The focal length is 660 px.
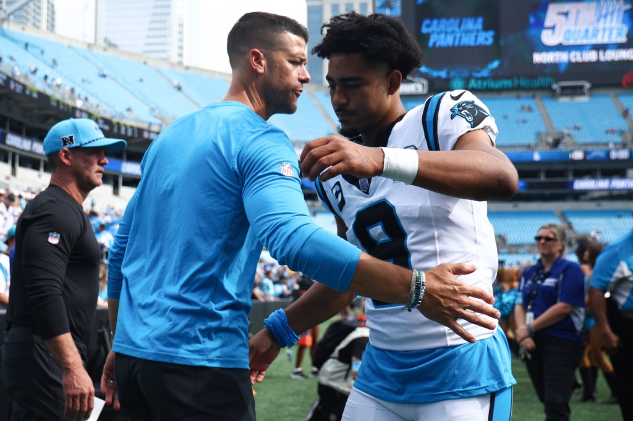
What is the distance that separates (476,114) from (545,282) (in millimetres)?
4167

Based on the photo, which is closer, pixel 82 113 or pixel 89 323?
pixel 89 323

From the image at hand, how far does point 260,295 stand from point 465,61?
28.0m

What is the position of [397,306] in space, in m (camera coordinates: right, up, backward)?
(0.29, -0.35, -2.39)

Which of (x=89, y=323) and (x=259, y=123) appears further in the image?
(x=89, y=323)

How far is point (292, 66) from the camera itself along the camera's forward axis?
248cm

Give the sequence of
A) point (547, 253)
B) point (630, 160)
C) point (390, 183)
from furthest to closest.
point (630, 160), point (547, 253), point (390, 183)

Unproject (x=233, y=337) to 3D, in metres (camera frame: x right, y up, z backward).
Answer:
(-0.26, -0.40, -2.09)

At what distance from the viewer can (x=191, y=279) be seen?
202 cm

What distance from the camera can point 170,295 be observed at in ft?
6.65

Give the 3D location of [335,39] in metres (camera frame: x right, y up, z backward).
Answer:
(0.08, 0.66, -2.57)

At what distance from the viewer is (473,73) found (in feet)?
137

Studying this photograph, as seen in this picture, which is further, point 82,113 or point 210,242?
point 82,113

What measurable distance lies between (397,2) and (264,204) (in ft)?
134

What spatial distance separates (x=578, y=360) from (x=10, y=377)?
4.37 m

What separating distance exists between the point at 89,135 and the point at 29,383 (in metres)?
1.38

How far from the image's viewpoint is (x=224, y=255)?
2.07m

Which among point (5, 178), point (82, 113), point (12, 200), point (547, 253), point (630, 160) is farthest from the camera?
point (630, 160)

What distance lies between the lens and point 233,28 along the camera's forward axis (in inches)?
102

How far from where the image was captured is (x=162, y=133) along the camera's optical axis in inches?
90.5

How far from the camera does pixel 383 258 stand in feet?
7.98

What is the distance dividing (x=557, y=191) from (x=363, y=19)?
45184 mm

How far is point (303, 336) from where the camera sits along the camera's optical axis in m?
10.4
